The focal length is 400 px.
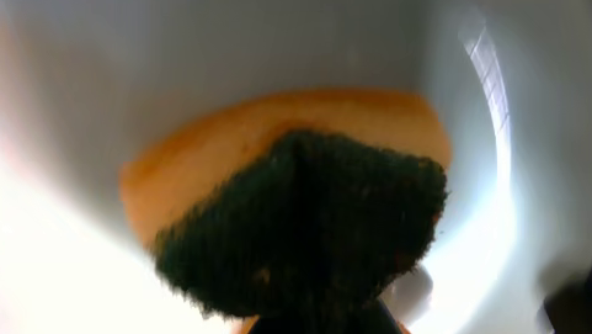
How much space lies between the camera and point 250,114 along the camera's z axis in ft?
0.259

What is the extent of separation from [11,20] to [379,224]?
2.60 inches

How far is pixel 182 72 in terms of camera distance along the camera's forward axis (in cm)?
7.4

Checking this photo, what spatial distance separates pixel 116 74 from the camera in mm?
72

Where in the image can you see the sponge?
(297, 215)

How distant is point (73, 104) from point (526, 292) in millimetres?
121

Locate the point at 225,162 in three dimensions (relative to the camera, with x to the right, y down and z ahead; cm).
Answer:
(-1.3, -0.1, 7.9)

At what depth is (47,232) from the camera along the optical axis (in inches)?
3.29

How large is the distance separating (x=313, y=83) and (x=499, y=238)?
0.218ft

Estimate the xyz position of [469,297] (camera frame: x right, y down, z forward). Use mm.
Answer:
(49, 37, 111)

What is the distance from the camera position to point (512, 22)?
0.242 ft

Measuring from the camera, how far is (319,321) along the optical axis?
0.069 metres

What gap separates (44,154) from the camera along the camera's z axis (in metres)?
0.076

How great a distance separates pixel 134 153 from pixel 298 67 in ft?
0.119

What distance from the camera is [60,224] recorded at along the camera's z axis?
83 millimetres
